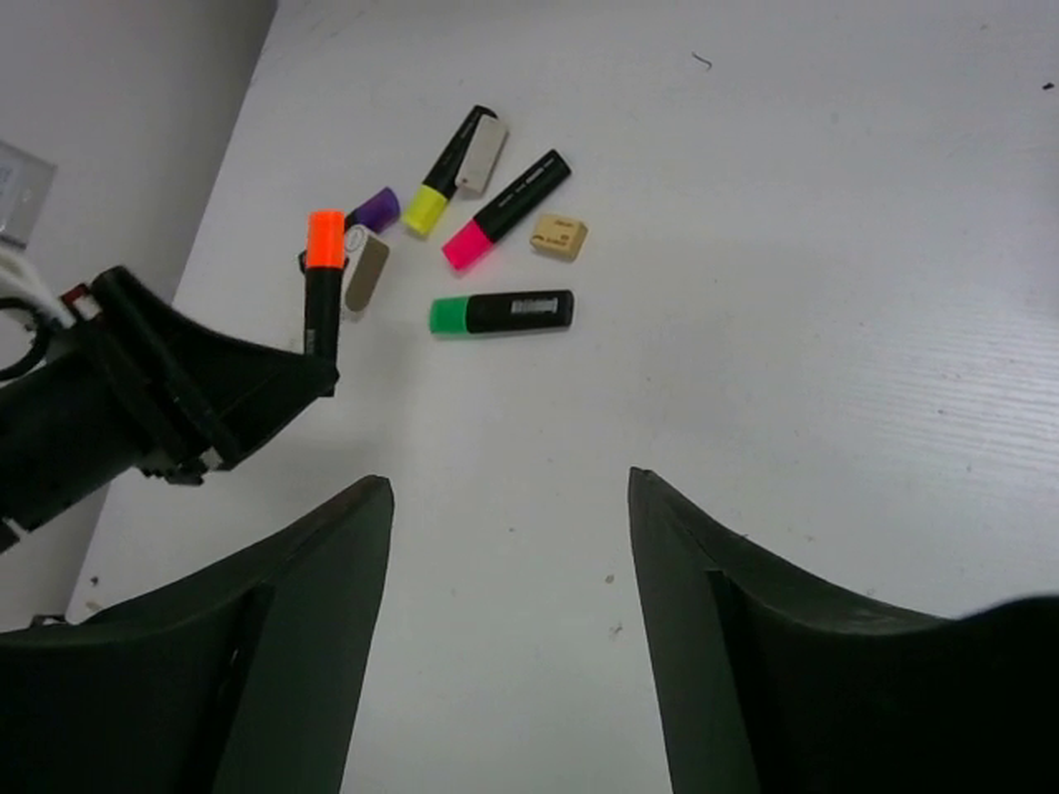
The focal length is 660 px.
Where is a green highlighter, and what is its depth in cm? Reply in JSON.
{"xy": [497, 311], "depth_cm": 42.8}
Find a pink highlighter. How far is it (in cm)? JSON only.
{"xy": [505, 212], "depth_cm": 44.6}
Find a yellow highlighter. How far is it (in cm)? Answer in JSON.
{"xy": [447, 174], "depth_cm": 48.3}
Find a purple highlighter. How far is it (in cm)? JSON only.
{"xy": [378, 209], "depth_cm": 50.9}
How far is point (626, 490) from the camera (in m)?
0.370
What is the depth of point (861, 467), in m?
0.313
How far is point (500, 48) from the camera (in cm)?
50.7
